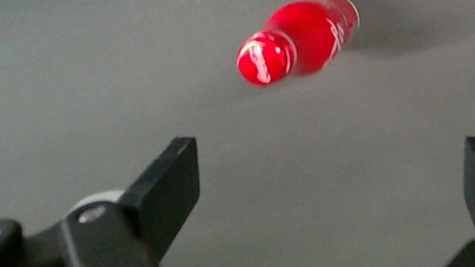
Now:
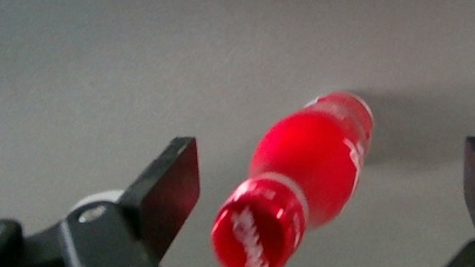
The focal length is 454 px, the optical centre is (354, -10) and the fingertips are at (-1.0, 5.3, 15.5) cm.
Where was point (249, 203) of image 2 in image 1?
[260, 42]
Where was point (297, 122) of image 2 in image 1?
[294, 6]
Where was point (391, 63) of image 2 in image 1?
out of view
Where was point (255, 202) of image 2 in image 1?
[263, 42]
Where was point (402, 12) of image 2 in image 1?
out of view
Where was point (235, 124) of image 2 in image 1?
[252, 16]
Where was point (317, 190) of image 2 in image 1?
[305, 48]
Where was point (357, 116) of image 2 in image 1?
[342, 9]
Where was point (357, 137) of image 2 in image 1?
[338, 20]
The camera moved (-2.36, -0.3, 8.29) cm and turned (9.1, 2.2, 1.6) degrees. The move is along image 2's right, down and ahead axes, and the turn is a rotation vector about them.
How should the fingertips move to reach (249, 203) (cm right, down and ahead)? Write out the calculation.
In image 1: (260, 42)
Lens distortion: small
Without the rotation = (260, 42) rotated by (-9.1, -2.2, -1.6) degrees = (241, 121)
Parallax in y = 121 − 203 = -82 px
Pixels from centre = 121 − (-10) = 131 px
Depth = (focal length × move down − pixels from centre × move ahead) ÷ parallax = (454 × (-0.3) − 131 × 8.29) ÷ (-82) = (-136.2 − 1085.99) ÷ (-82) = -1222.19 ÷ (-82) = 14.9 cm
Right of the camera = (x − centre x) × depth ÷ focal length = (249 − 354) × 14.9 ÷ 454 = -3.4 cm
Down from the camera = (y − centre y) × depth ÷ focal length = (203 − (-10)) × 14.9 ÷ 454 = 7.0 cm
From the fingertips = (right, down, depth) − fingertips = (-3.4, 7.0, 14.9) − (-1.0, 5.3, 15.5) = (-2.4, 1.7, -0.6) cm
Between the fingers? maybe
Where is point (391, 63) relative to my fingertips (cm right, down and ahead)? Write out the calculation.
In image 1: out of view, so can't triangulate
Estimated depth ≈ 31.9 cm
Right of the camera = (x − centre x) × depth ÷ focal length = (391 − 354) × 31.9 ÷ 454 = 2.6 cm
Down from the camera = (y − centre y) × depth ÷ focal length = (63 − (-10)) × 31.9 ÷ 454 = 5.1 cm
From the fingertips = (right, down, depth) − fingertips = (2.6, 5.1, 31.9) − (-1.0, 5.3, 15.5) = (3.6, -0.2, 16.4) cm
Between the fingers? no
